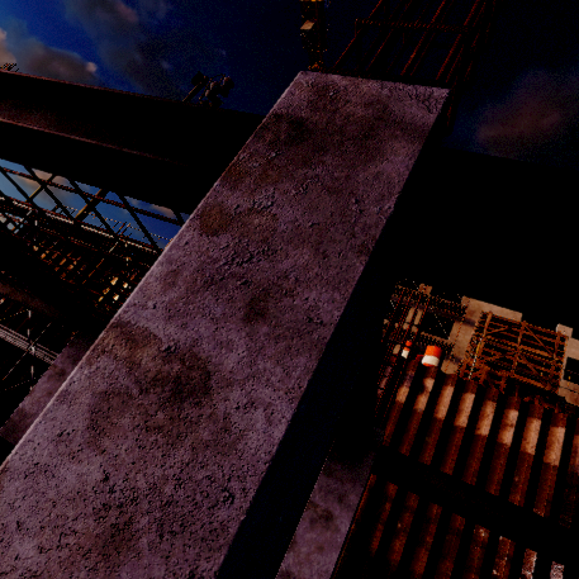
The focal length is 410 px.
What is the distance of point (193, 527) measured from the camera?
829 mm

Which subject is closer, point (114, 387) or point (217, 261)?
point (114, 387)

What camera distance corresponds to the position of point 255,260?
3.91 feet

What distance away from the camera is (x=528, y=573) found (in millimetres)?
7957

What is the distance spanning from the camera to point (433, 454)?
9.39 m

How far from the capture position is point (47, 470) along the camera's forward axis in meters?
0.94

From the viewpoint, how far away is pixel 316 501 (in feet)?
17.3

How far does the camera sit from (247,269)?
1179 millimetres

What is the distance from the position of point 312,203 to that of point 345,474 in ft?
16.4

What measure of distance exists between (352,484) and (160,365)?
198 inches

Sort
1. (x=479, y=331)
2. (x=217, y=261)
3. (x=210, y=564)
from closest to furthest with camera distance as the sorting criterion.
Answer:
(x=210, y=564)
(x=217, y=261)
(x=479, y=331)

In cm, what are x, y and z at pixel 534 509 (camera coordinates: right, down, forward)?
(529, 477, 860)

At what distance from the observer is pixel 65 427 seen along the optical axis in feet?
3.27

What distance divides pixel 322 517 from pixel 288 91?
5.15 metres

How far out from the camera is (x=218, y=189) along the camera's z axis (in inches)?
54.5

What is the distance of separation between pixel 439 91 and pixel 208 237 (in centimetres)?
98

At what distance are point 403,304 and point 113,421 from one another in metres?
39.3

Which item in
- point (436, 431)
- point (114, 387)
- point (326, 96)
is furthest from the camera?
point (436, 431)

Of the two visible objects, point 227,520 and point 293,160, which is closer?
point 227,520

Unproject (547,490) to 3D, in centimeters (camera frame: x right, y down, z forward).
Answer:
(561, 438, 864)

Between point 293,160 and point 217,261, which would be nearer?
point 217,261

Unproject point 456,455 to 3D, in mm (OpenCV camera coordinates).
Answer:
(3887, 3863, 9289)

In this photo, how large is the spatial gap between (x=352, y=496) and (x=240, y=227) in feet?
16.4
